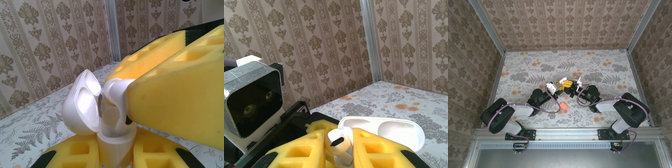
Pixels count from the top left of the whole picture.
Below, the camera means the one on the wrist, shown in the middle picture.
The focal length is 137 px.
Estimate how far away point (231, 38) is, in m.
0.532
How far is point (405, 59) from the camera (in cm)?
65.2
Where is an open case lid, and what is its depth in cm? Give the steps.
Position in the image: (392, 131)
Opposite edges: (349, 116), (424, 140)
Span in the image = sqrt((424 - 349)^2 + (140 - 116)^2) = 79 px
Physical span: about 5.2 cm
Depth = focal length * physical span / span in the image = 137 * 5.2 / 79 = 9.0 cm
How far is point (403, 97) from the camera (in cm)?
55.4
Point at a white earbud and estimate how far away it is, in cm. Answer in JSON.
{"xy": [338, 140], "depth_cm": 8.1}
